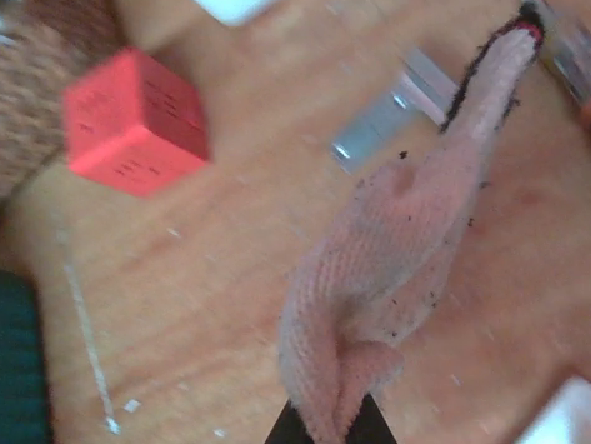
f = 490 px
Depth comparison of point (130, 36) and point (290, 237): the farther is point (130, 36).
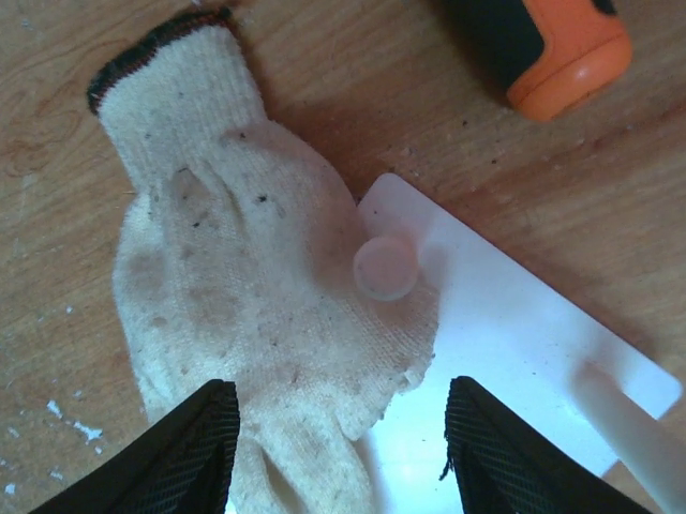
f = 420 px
Depth comparison of point (72, 348) and the orange-handled screwdriver located at (548, 48): the farther is point (72, 348).
